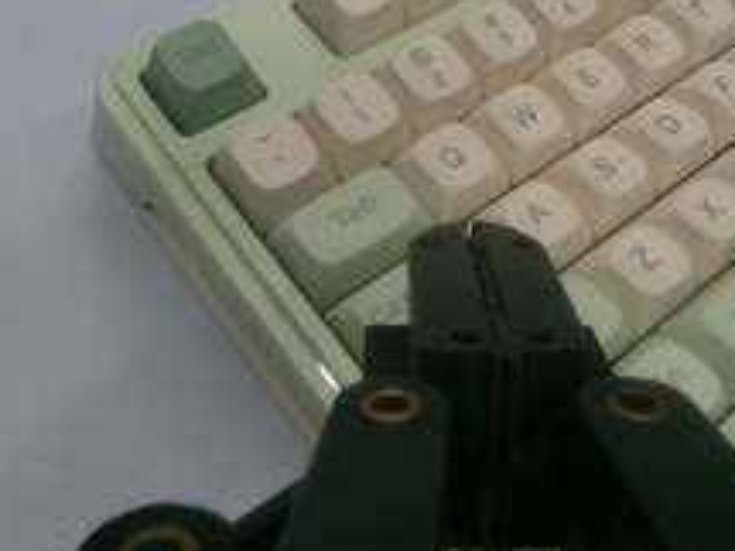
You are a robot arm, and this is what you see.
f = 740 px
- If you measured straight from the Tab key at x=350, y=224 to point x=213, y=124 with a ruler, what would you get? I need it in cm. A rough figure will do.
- around 4 cm
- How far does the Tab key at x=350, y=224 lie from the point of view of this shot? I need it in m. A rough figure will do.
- around 0.13 m
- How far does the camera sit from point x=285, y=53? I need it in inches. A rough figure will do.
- around 6 in
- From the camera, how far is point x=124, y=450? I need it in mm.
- around 144 mm
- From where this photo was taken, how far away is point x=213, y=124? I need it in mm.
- around 148 mm
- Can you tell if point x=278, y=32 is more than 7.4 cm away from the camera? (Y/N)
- Y
